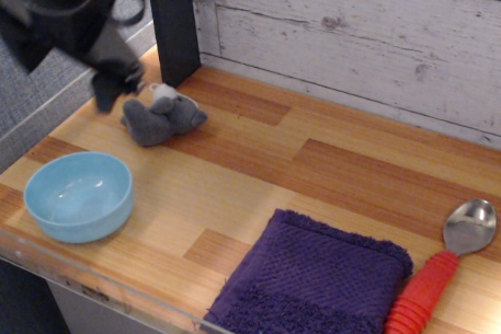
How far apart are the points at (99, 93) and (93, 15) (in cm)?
5.1
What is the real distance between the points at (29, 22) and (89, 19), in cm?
3.7
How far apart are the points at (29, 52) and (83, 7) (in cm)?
9.9
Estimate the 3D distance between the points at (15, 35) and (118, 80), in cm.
6.6
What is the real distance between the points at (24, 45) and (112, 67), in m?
0.071
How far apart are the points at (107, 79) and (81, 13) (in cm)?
4.6
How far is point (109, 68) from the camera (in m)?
0.393
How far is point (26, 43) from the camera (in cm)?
41.3
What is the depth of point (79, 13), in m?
0.357
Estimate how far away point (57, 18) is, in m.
0.341
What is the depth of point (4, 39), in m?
0.407
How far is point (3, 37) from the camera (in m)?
0.405
